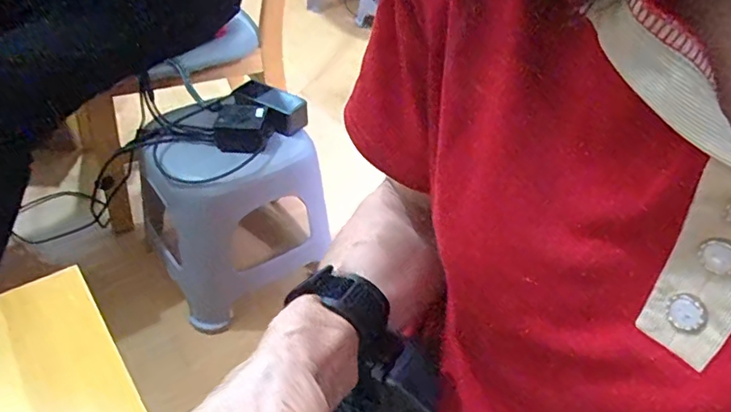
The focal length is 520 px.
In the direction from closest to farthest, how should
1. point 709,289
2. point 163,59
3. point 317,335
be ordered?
point 709,289 → point 317,335 → point 163,59

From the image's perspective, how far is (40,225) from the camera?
1.062m

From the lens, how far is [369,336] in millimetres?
308

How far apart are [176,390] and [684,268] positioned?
34.82 inches

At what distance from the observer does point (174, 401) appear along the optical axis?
0.885 m

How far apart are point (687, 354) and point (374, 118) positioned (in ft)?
0.683

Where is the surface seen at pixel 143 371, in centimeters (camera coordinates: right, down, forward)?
(-38.0, 28.2, 89.5)

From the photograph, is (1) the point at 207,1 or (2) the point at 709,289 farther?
(1) the point at 207,1

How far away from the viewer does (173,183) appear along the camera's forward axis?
2.603ft

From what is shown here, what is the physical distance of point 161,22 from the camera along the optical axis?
0.834 metres

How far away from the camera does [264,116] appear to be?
0.868 metres

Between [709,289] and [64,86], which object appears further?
[64,86]

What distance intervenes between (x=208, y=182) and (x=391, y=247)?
53.5 cm

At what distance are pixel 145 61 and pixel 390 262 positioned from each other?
2.344ft

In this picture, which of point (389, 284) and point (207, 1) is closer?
point (389, 284)

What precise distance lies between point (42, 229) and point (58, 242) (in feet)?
0.199

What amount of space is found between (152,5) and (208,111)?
188 mm

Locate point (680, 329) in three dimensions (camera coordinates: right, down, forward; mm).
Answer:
(114, 44, 189)

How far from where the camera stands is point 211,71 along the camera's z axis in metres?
0.997

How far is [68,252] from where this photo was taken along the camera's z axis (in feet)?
3.507

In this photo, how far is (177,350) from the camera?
93.8cm

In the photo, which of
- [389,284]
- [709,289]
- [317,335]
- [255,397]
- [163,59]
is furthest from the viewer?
[163,59]

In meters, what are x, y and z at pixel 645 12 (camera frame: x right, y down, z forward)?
(0.081, -0.056, 0.152)
